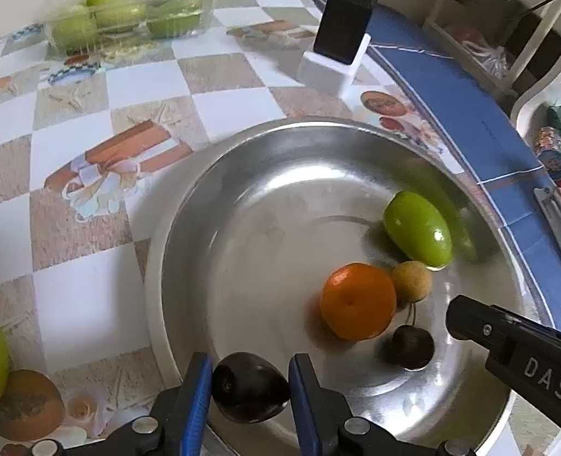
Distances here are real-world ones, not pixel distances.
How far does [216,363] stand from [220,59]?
0.264 m

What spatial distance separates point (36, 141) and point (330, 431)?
0.859 feet

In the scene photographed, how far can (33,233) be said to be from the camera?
16.6cm

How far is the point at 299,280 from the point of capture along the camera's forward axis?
0.621 ft

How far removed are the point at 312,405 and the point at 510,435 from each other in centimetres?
20.3

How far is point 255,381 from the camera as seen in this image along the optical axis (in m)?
0.102

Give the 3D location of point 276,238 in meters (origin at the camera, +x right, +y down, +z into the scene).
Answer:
(-0.002, 0.006, 0.199)

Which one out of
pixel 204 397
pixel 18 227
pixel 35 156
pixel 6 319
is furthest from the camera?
pixel 35 156

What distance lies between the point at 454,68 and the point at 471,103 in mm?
91

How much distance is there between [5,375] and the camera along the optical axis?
4.44 inches

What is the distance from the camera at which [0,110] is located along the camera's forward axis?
20.8 cm

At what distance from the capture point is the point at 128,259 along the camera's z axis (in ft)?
0.569

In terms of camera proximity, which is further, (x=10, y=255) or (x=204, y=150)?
(x=204, y=150)

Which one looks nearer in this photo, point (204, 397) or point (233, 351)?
point (204, 397)

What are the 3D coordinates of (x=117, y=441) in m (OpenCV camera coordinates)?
(-0.037, 0.049, 0.059)

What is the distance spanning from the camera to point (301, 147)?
0.217 meters

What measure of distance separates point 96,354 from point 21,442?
0.226 ft

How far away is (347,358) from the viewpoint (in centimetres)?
17.2

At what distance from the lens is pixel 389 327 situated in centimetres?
18.7

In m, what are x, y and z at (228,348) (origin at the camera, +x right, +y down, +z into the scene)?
(-0.026, 0.060, 0.159)

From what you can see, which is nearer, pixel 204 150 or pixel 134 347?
pixel 134 347

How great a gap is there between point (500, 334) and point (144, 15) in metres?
0.347

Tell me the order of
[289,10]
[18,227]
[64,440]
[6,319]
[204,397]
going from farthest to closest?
[289,10] > [18,227] > [6,319] > [64,440] > [204,397]
